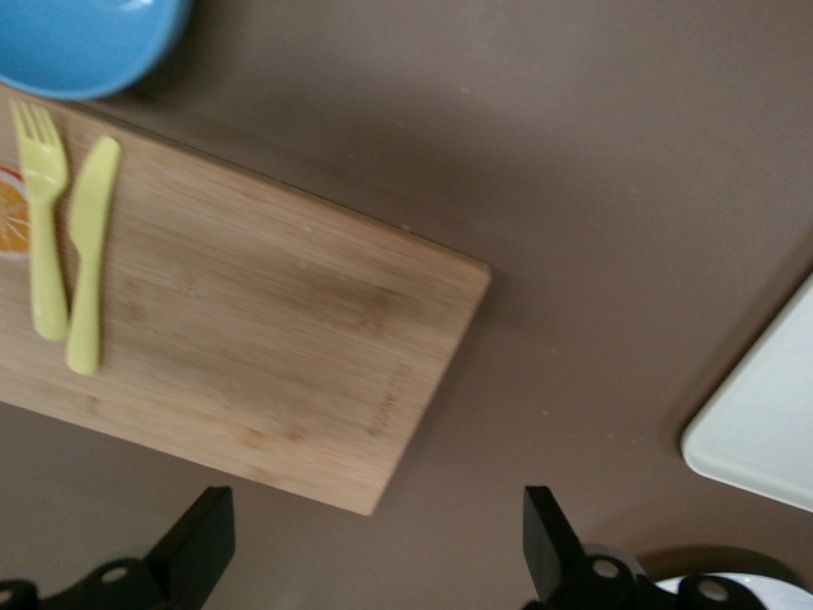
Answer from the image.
Tell me how much farther the gripper must advance to line up with the fork @ <43, 217>.
Answer: 14.2 centimeters
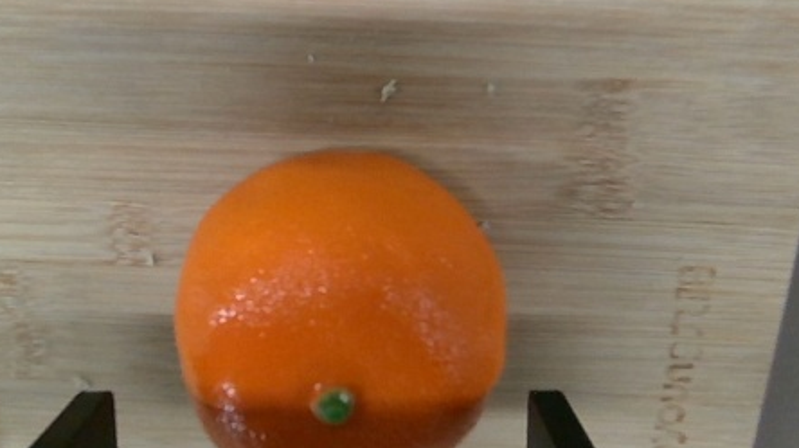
Tell me how much farther the gripper must advance to line up with the cutting board @ <634, 155>.
Answer: 1.9 centimeters
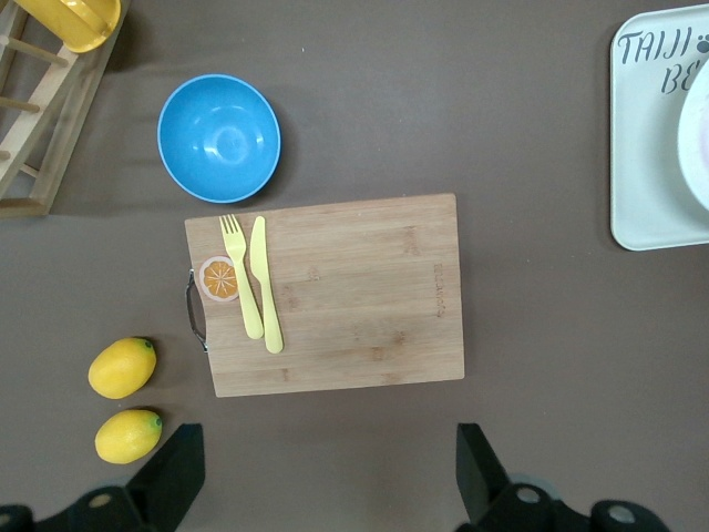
Tell me how much farther the gripper must advance to line up with the cutting board @ <334, 290>.
Answer: 37.4 centimeters
